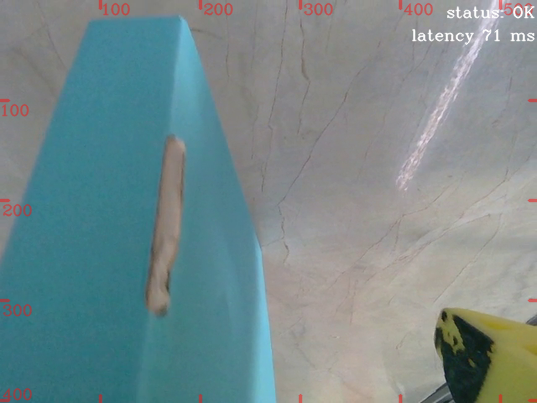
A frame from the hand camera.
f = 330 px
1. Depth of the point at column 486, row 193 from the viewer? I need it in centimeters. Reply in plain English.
Along the camera's viewing axis, the point at column 486, row 193 is 20.8 cm out.
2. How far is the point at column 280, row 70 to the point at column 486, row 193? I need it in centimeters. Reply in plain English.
The straight-line distance between the point at column 280, row 70 and the point at column 486, row 193 is 15.3 cm.
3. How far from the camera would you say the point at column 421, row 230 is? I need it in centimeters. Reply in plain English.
From the look of it, the point at column 421, row 230 is 23.6 cm from the camera.
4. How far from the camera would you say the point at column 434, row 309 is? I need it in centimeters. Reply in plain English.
From the viewpoint of this photo, the point at column 434, row 309 is 30.5 cm away.
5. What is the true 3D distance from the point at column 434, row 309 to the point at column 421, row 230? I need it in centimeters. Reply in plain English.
The segment joining the point at column 434, row 309 and the point at column 421, row 230 has a length of 11.5 cm.
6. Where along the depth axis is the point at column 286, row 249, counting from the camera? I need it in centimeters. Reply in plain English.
The point at column 286, row 249 has a depth from the camera of 26.3 cm.
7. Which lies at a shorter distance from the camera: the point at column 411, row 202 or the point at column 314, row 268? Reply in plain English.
Of the point at column 411, row 202 and the point at column 314, row 268, the camera is closer to the point at column 411, row 202.
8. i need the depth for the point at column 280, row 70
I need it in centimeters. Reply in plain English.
Along the camera's viewing axis, the point at column 280, row 70 is 16.7 cm out.
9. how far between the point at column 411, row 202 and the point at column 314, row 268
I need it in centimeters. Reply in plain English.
The point at column 411, row 202 and the point at column 314, row 268 sit about 9.7 cm from each other.
